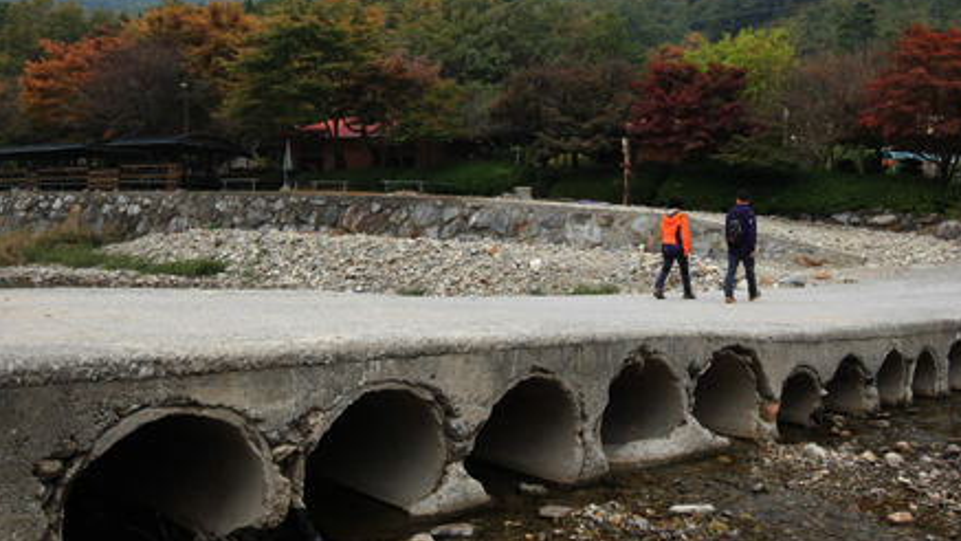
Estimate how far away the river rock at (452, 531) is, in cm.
528.1
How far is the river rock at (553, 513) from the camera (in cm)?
566.4
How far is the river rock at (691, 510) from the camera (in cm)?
574.2
